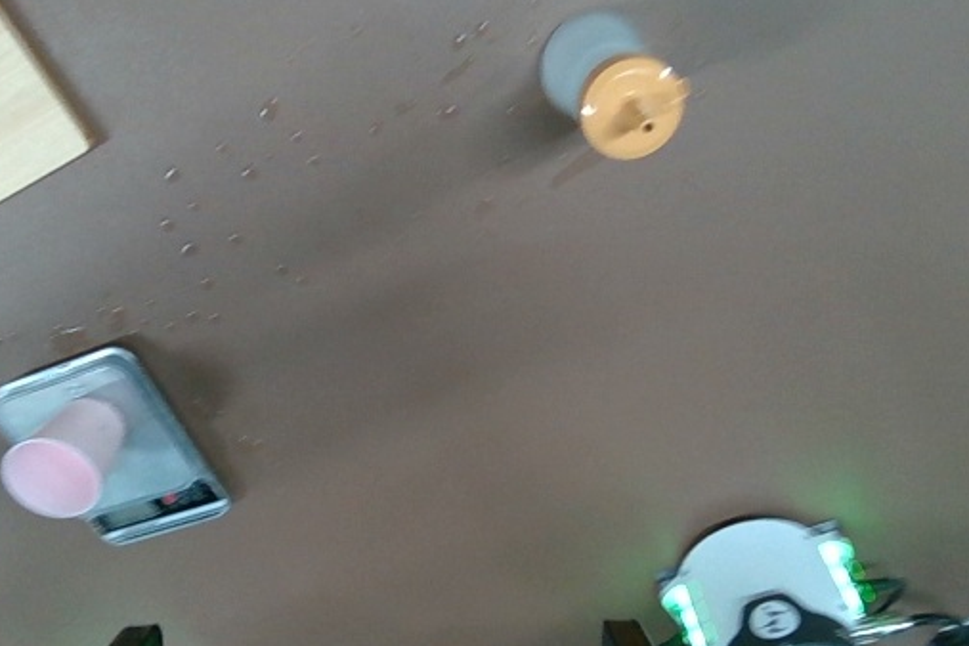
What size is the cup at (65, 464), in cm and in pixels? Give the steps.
Actual size ≈ 10.9 cm
Endpoints: (23, 506), (119, 411)
Size in pixels = √((119 − 23)² + (506 − 411)²) = 135 px
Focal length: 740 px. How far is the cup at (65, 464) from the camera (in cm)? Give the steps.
Distance from the camera = focal length × actual size / size in pixels = 740 × 10.9 / 135 = 59.7 cm
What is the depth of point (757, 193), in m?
0.574
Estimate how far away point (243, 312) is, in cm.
64.6
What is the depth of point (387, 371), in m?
0.671
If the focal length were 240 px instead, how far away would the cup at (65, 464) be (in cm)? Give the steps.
Distance from the camera = focal length × actual size / size in pixels = 240 × 10.9 / 135 = 19.4 cm
